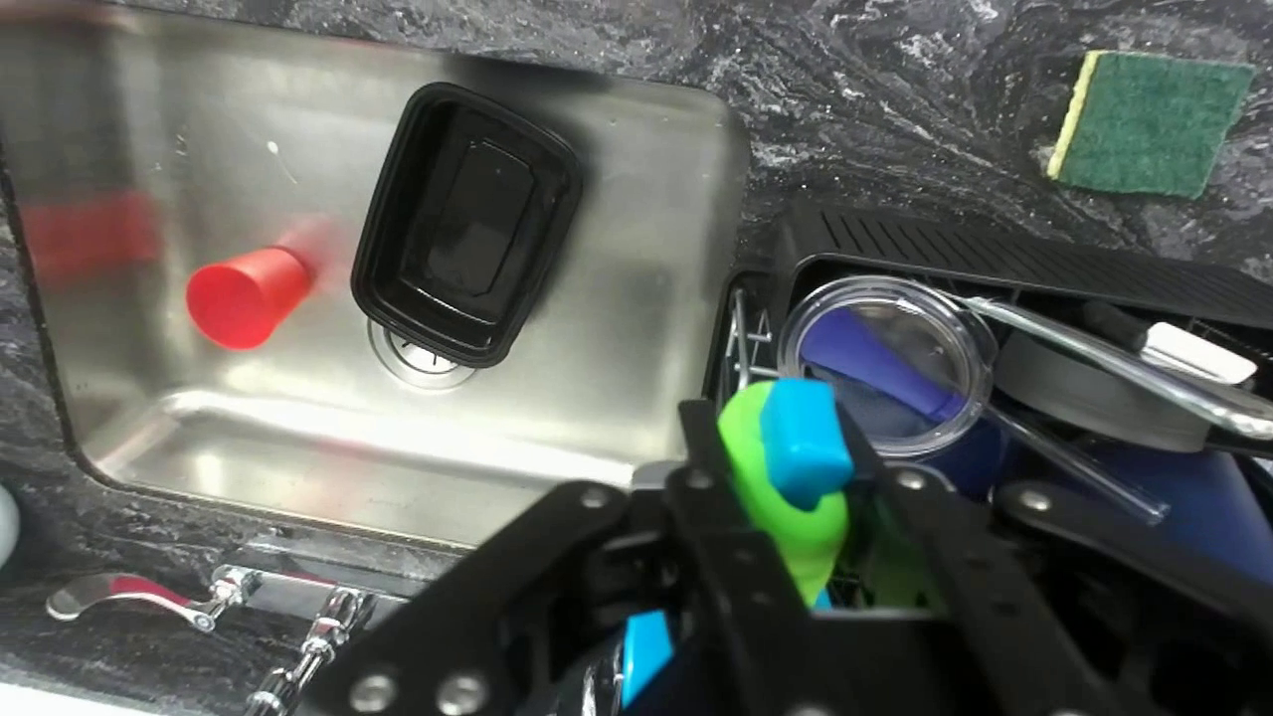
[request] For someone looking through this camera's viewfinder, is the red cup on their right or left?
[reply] left
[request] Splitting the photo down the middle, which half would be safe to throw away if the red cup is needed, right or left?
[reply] right
